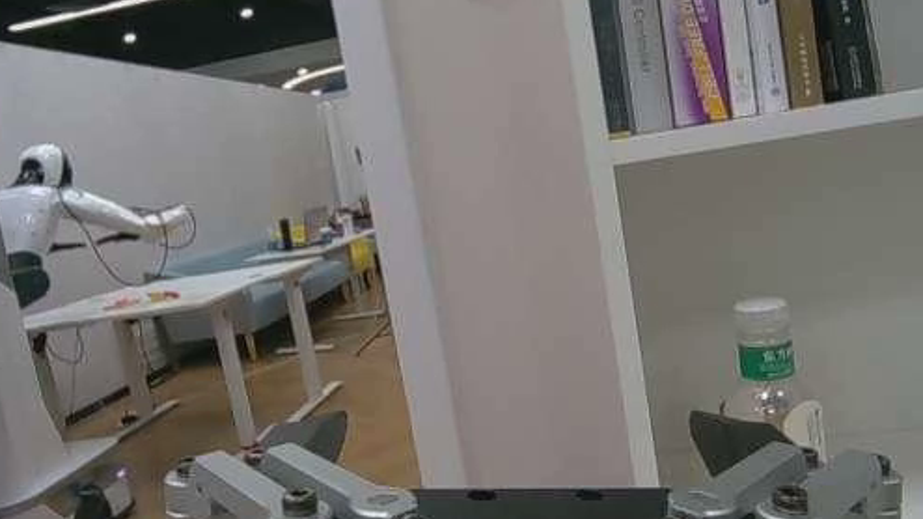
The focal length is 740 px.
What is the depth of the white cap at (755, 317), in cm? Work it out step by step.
Actual span ≈ 4.0 cm
Edge pixels: (735, 317), (789, 317)
Span in pixels = 789 - 735 = 54 px
Depth = focal length × actual span / span in pixels = 740 × 4.0 / 54 = 54.8 cm
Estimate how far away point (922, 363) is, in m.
0.75
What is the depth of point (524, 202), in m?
0.79
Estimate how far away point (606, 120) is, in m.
0.57
